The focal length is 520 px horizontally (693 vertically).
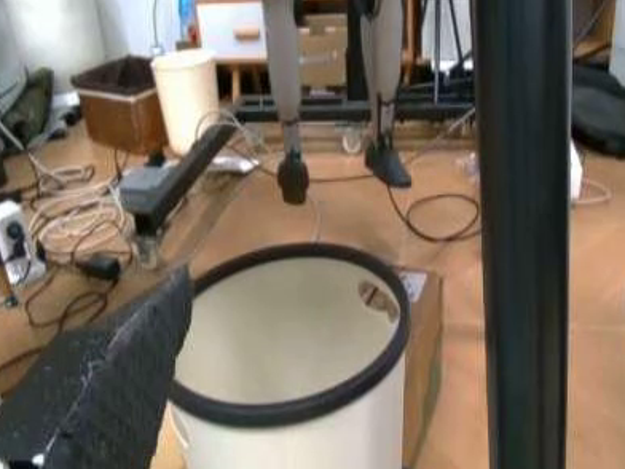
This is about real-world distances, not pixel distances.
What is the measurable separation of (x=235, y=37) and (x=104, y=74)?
0.61 metres

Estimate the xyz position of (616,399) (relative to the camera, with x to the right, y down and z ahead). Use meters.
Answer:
(0.589, 0.239, 0.938)

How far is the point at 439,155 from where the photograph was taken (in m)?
1.96

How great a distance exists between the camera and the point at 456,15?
7.461 feet

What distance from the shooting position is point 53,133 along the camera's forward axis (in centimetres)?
251.5

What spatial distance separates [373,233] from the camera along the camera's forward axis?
1.55 meters

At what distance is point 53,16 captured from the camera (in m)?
2.53

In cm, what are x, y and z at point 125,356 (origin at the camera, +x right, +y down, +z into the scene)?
(-3.0, 1.5, 8.6)

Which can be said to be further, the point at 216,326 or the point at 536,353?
the point at 216,326

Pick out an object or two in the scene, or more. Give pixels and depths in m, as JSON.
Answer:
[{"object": "black table leg", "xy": [520, 246], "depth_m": 0.272}]

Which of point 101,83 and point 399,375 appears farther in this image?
point 101,83

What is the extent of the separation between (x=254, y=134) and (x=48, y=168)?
0.86 m

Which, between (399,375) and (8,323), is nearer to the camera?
(399,375)

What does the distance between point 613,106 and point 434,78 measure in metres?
0.76

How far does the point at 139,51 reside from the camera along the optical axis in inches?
113.00

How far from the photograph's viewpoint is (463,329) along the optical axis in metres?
1.16

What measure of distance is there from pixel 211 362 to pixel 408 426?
41.2 centimetres

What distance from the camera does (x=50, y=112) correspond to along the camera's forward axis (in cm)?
258.6
